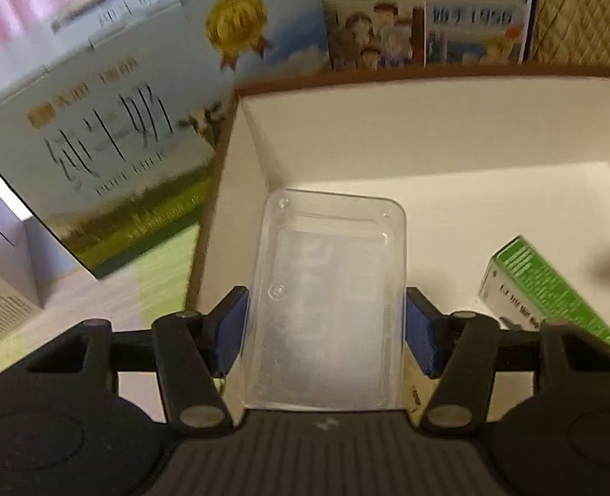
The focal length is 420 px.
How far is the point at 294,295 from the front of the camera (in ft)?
0.463

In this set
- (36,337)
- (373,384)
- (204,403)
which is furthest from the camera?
(36,337)

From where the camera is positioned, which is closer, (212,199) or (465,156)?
(212,199)

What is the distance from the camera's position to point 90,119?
0.252 m

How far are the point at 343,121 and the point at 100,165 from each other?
0.188 meters

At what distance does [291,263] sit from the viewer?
14.5 centimetres

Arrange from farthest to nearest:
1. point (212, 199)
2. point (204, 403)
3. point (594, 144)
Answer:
point (594, 144) > point (212, 199) > point (204, 403)

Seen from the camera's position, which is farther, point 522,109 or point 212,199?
point 522,109

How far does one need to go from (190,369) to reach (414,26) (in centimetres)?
36.2

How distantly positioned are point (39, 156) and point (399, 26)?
12.52 inches

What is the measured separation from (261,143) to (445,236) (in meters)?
0.168

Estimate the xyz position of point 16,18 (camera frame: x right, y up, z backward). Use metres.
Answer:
(-0.818, 0.593, -0.841)

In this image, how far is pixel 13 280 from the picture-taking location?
1.065 feet

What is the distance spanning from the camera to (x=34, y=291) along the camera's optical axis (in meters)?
0.361

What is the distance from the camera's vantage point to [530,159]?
1.110 ft

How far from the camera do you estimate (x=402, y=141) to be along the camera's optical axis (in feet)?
1.088

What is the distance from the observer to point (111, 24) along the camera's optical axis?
0.726 ft

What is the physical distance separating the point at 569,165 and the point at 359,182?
0.671 feet

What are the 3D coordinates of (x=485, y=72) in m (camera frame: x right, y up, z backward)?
(0.131, 0.125, -0.269)

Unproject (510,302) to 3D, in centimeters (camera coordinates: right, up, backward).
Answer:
(13.4, -3.9, -25.5)

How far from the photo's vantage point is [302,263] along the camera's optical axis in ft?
0.477

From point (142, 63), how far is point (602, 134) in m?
0.382

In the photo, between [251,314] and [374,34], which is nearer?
[251,314]
